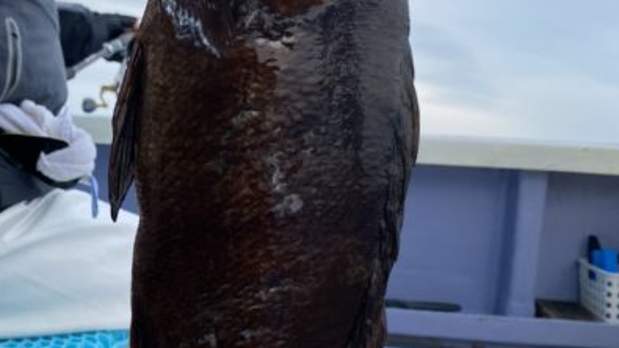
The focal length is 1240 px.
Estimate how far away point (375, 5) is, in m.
0.995
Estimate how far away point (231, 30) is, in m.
0.981
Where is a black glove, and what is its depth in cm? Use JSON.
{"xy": [88, 32], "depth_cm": 208.2}
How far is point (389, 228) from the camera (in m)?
0.973
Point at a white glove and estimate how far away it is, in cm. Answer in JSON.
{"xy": [49, 127], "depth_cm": 152.7}
